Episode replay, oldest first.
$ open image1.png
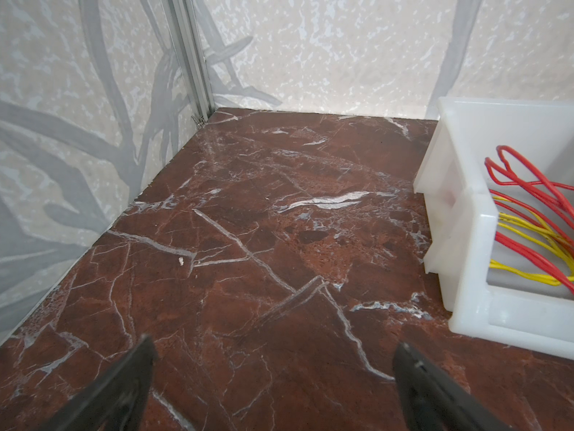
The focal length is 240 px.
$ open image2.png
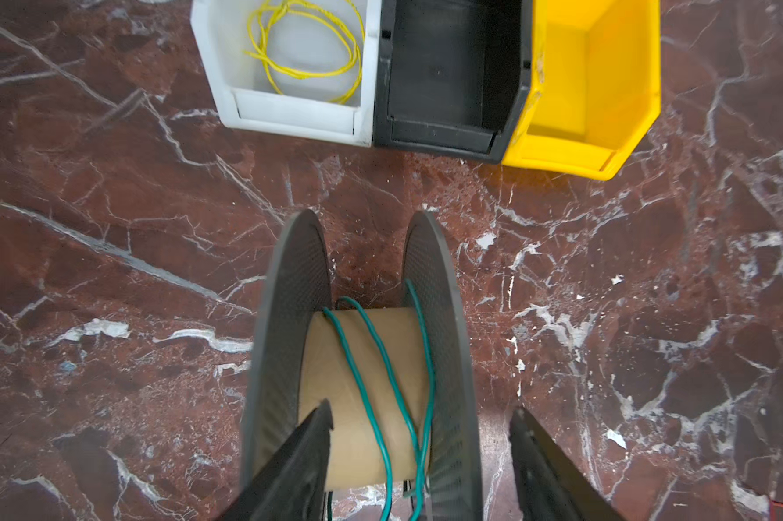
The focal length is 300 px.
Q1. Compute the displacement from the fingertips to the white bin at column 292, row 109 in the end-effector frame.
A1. 9.9cm left, 8.1cm up and 20.1cm forward.

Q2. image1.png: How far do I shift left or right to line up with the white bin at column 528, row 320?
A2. 13.9cm right.

